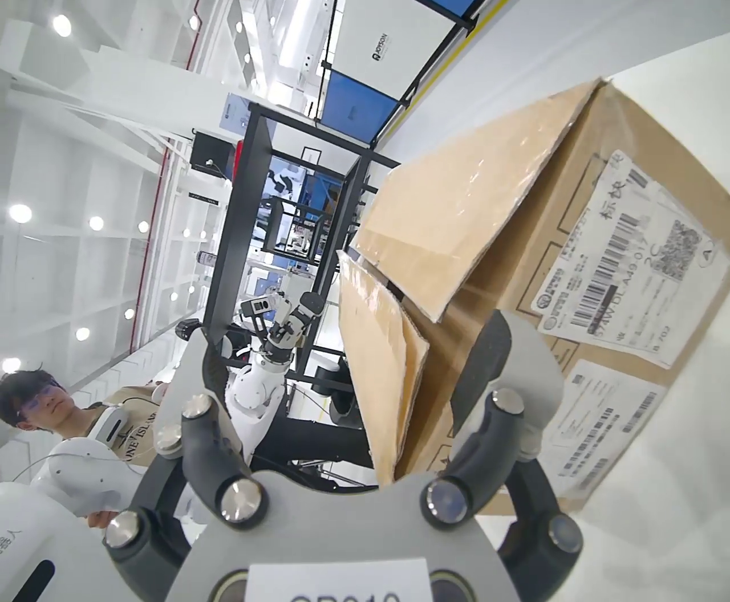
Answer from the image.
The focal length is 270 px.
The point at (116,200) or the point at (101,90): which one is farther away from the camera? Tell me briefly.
The point at (116,200), it's more distant.
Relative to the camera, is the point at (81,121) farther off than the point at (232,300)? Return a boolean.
true
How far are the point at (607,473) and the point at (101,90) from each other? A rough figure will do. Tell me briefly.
Close to 4.7 metres.
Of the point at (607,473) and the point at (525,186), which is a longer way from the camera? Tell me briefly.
I think the point at (607,473).
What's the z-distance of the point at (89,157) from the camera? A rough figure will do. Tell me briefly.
Depth: 3.5 metres.
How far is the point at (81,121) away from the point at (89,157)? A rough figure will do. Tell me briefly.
About 0.5 metres apart.
